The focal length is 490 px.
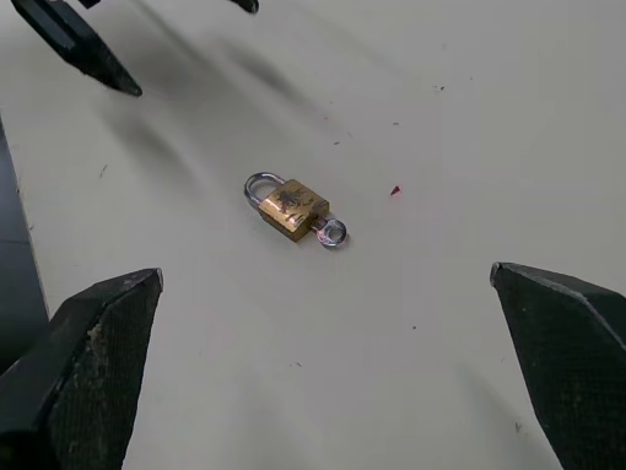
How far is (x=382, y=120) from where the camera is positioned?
25.9cm

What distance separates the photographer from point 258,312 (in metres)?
0.194

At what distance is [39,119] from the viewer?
0.916 feet

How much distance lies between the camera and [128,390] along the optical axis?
0.258ft

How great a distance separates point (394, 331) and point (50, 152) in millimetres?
212

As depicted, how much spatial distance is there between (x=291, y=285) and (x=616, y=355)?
14.3 cm

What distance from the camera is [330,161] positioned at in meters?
0.242

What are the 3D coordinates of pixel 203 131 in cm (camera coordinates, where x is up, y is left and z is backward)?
(5.7, 6.1, -26.3)

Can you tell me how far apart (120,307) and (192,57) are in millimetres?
267

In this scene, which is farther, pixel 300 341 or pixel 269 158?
pixel 269 158

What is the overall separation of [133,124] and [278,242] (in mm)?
125

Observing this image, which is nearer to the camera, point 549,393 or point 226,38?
point 549,393

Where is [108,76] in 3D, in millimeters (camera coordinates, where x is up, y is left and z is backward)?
(74, 95, -216)

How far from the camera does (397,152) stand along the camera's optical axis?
0.801 ft

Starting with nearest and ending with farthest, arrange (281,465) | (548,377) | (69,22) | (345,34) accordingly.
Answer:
1. (548,377)
2. (281,465)
3. (69,22)
4. (345,34)

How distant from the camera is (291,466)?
0.156 m

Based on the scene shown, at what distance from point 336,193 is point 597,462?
17.0 cm

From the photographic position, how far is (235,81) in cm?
28.9

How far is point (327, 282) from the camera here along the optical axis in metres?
0.200

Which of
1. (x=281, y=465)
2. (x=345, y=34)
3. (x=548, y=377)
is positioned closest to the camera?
(x=548, y=377)

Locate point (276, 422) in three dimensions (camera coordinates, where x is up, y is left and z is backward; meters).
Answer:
(-0.065, 0.013, -0.166)

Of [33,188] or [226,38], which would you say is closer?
[33,188]
